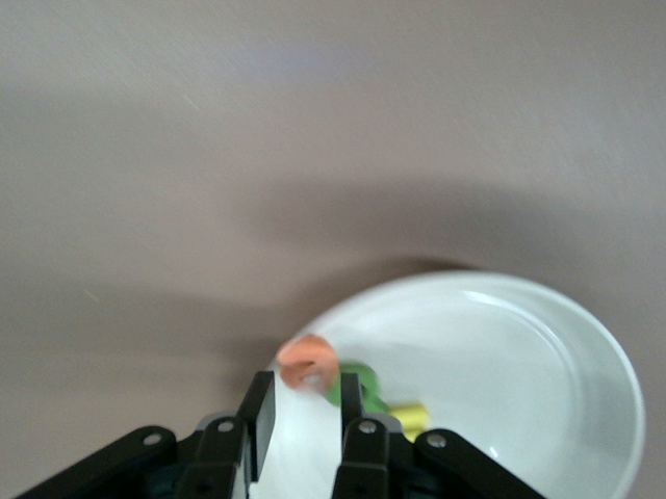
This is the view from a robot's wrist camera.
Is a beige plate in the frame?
Yes.
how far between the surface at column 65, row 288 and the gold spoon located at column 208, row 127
No gold spoon in view.
